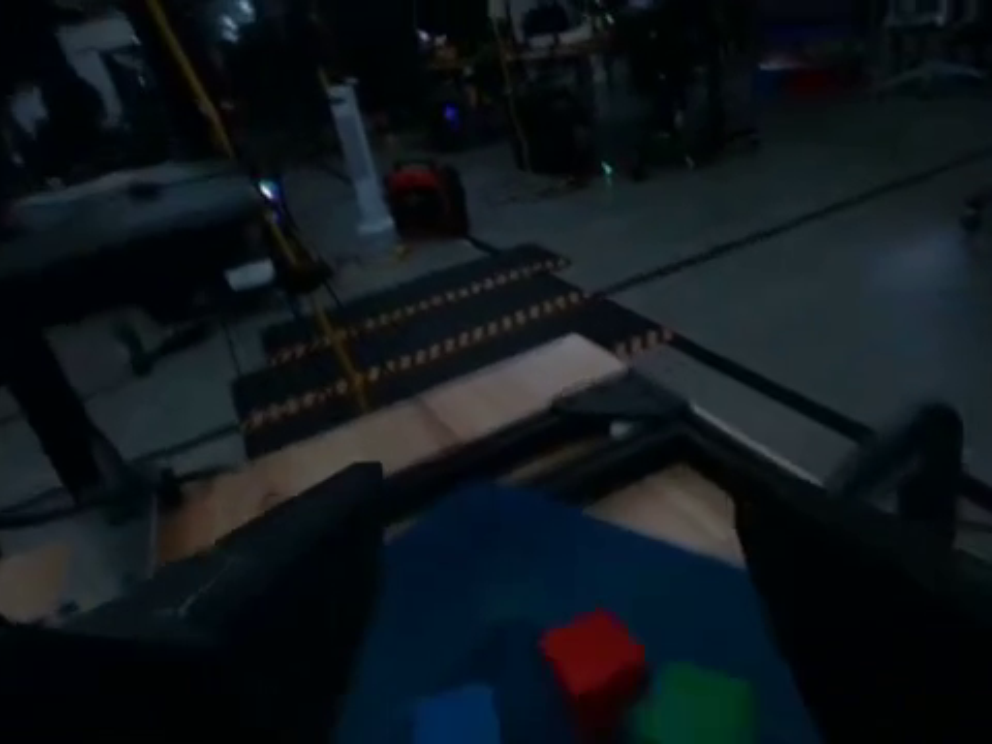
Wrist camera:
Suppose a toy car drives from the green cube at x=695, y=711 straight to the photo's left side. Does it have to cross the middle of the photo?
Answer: yes
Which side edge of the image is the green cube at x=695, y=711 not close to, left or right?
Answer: left
